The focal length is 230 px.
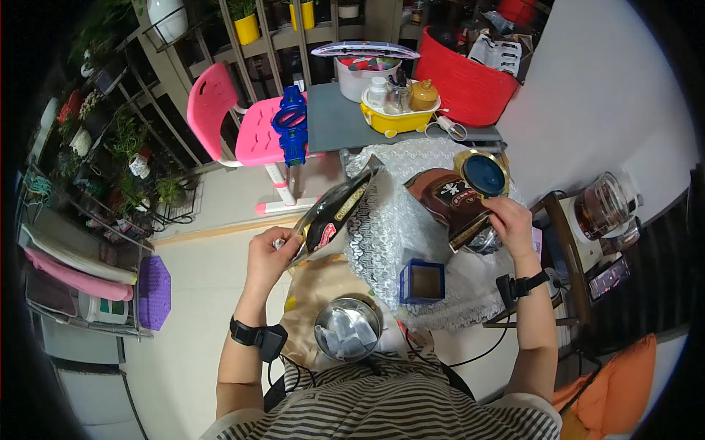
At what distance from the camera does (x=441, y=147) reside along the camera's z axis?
67.2cm

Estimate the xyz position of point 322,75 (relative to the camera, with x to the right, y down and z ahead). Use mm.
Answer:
(-331, -1277, 1661)

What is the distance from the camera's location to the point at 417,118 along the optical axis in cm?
63.7

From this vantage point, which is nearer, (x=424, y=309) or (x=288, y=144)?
(x=424, y=309)

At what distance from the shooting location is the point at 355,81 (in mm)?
661

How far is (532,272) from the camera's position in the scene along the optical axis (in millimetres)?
319

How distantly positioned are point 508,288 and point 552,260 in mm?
637

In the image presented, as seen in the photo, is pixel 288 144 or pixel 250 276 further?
pixel 288 144

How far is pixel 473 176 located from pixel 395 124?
0.278 meters

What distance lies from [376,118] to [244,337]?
2.119ft

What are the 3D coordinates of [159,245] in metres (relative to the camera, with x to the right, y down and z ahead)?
(-1.336, 0.164, 1.047)

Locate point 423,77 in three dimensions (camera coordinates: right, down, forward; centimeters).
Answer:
(22.0, -50.8, 65.9)

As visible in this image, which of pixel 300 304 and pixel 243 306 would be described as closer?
pixel 243 306

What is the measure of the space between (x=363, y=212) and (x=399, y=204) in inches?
3.92

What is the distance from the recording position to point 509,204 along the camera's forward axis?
345 mm

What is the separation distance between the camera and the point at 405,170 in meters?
0.630

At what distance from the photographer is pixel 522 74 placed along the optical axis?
0.441 metres

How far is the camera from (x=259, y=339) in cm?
30.1

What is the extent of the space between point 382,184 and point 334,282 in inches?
11.22

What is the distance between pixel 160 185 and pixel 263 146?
77.4 cm

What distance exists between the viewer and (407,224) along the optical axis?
22.37 inches

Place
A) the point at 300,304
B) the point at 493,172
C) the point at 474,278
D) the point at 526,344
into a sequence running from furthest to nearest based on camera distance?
the point at 493,172, the point at 300,304, the point at 474,278, the point at 526,344

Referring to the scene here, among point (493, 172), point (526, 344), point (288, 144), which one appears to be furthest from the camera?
point (288, 144)
